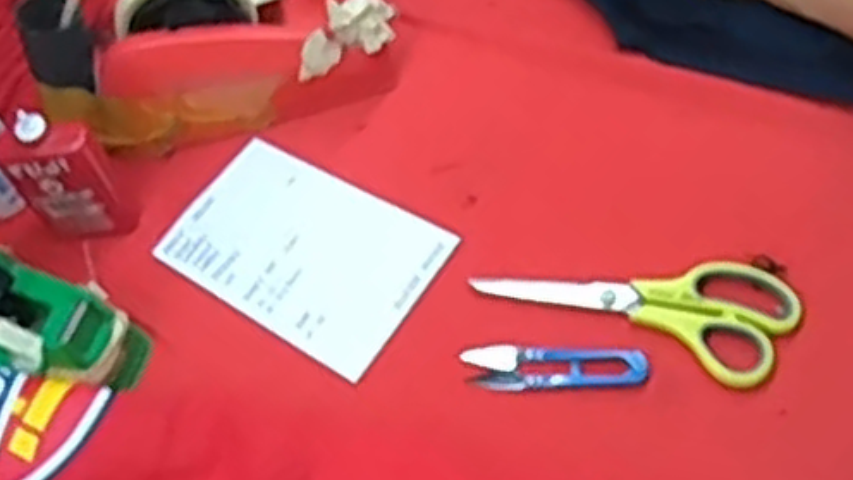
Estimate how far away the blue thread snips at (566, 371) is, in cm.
63.7
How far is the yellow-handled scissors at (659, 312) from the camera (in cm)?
65.2
